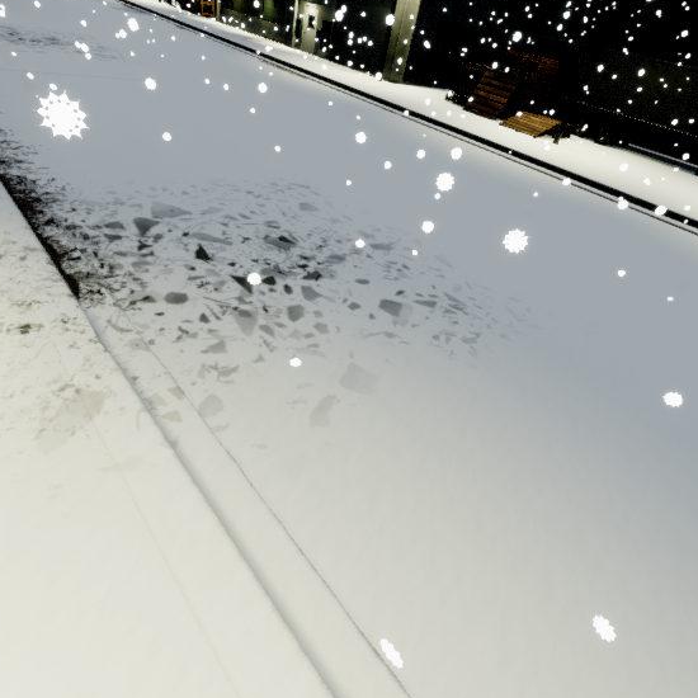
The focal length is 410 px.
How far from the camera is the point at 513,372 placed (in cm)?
502

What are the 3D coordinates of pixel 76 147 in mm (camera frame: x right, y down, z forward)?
(-5307, -3904, 8056)

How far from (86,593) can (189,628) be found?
0.61 meters

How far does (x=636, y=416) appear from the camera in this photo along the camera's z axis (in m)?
4.80

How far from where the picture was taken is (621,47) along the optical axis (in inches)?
1020

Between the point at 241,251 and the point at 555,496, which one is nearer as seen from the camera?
the point at 555,496

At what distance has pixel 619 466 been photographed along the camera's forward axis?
13.5 ft

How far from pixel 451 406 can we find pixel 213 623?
2.98 meters

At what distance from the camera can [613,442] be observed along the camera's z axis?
14.4ft

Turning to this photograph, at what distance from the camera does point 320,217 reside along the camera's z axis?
25.2ft

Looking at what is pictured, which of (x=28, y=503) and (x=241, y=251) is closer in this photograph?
(x=28, y=503)

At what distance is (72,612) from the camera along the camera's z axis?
6.93 feet

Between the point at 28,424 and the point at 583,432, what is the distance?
5.15 meters

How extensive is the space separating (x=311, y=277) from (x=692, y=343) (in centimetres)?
617

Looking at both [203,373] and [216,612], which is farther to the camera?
[203,373]

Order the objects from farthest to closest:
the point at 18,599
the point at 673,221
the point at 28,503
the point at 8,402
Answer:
the point at 673,221 → the point at 8,402 → the point at 28,503 → the point at 18,599

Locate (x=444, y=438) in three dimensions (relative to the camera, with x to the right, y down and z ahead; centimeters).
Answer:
(94, 89, 396)

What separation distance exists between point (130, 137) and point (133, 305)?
654 centimetres

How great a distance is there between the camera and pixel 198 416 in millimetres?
3502

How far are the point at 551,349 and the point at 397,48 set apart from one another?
25527 mm

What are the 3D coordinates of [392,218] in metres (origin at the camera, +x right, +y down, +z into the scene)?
(0.88, -2.61, 8.33)

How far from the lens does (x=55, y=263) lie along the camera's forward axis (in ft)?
15.9

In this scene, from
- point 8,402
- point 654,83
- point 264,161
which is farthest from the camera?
point 654,83
